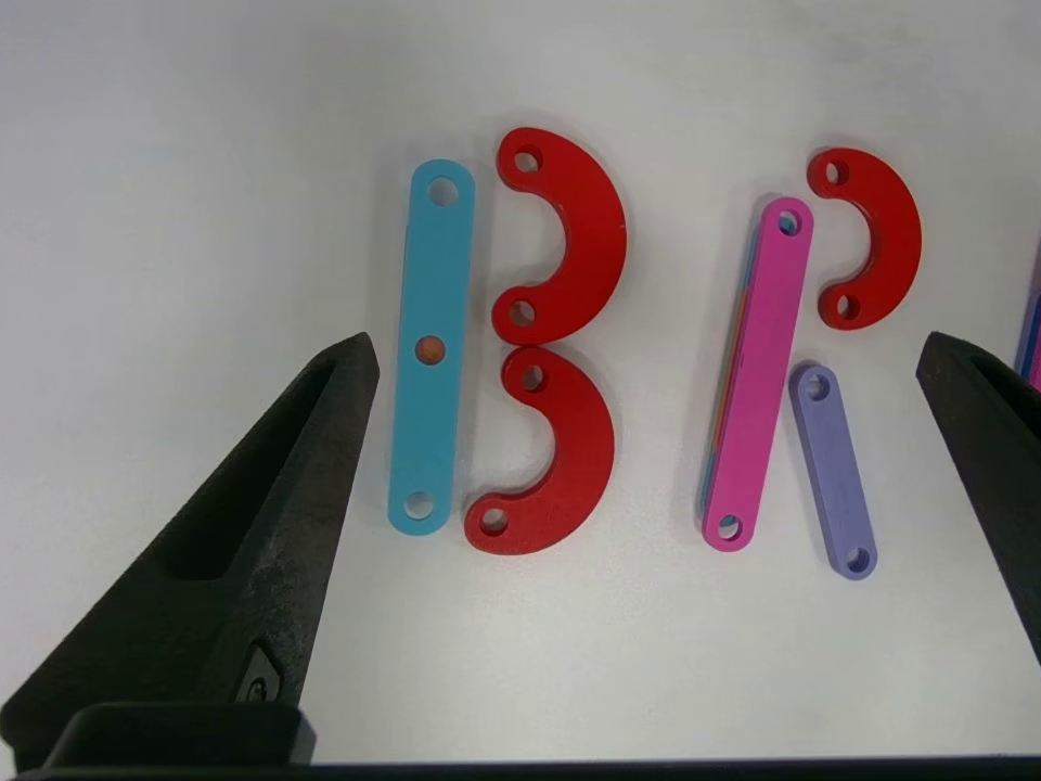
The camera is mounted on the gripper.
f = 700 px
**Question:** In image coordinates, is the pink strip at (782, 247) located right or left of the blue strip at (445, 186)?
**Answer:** right

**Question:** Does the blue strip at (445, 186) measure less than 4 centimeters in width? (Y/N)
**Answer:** Y

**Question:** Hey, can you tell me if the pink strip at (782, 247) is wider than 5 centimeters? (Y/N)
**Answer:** N

